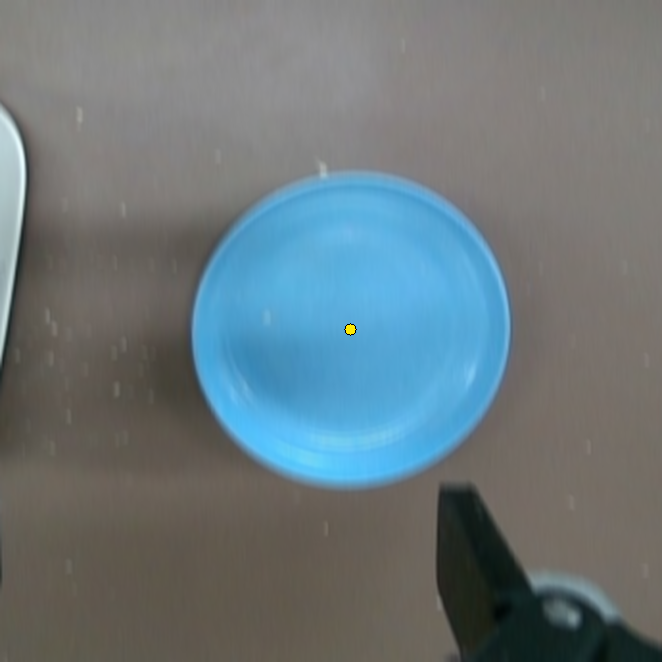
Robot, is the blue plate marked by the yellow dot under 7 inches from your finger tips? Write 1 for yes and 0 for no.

0

